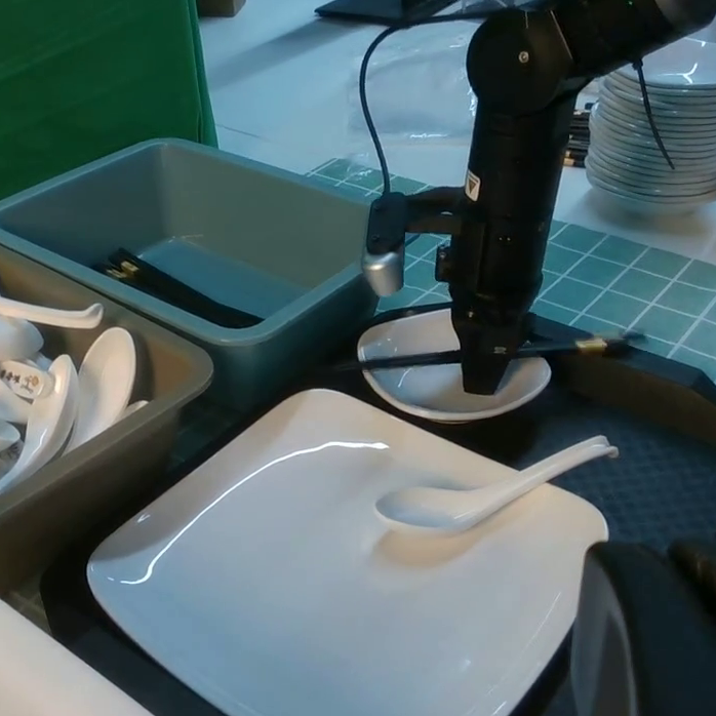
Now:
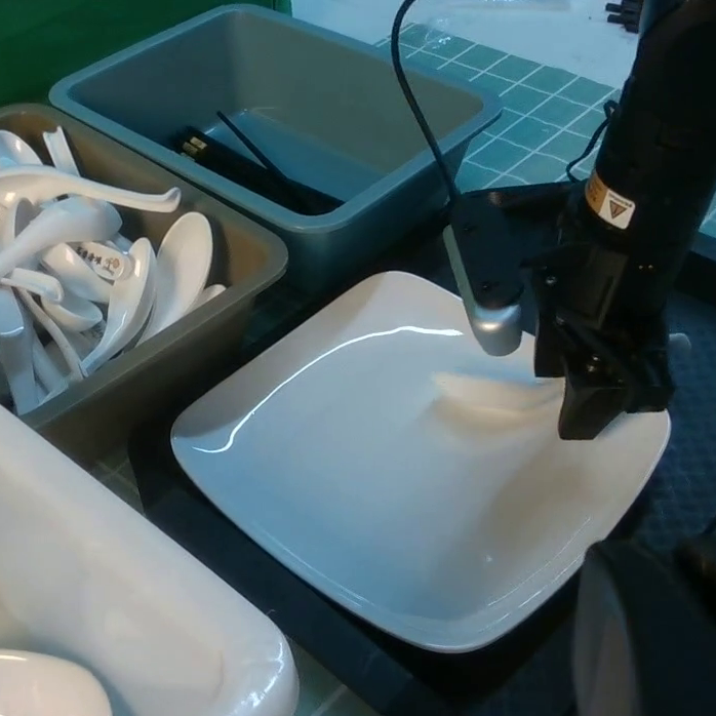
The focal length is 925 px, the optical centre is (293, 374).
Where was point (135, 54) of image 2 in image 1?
[62, 183]
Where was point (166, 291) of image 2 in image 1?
[88, 408]
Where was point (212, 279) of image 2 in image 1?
[136, 395]
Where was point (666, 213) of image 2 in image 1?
moved
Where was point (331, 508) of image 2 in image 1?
[263, 630]
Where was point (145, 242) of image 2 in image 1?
[65, 359]
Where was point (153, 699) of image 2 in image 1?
out of view
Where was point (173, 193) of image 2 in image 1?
[95, 309]
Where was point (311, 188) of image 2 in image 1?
[239, 309]
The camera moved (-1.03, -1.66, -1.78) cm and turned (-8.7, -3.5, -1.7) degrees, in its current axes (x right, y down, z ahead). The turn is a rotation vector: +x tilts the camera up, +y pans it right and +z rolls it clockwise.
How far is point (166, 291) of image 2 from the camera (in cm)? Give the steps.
Same point in image 1: (88, 408)
Lens distortion: small
Without the rotation = (88, 408) rotated by (8.7, 3.5, 1.7) degrees = (147, 262)
Parallax in y = 262 - 291 = -29 px
Pixels from centre = 262 - 374 = -112 px
Depth = (focal length * move down - pixels from centre * move ahead) / parallax = (925 * (-1.66) - (-112) * (-1.78)) / (-29) = (-1535.5 - 199.36) / (-29) = -1734.86 / (-29) = 59.8 cm
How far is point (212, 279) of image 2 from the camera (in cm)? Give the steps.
Same point in image 1: (136, 395)
Lens distortion: small
Without the rotation = (136, 395) rotated by (8.7, 3.5, 1.7) degrees = (194, 250)
Parallax in y = 250 - 279 = -29 px
Pixels from centre = 250 - 374 = -124 px
Depth = (focal length * move down - pixels from centre * move ahead) / parallax = (925 * (-1.66) - (-124) * (-1.78)) / (-29) = (-1535.5 - 220.72) / (-29) = -1756.22 / (-29) = 60.6 cm
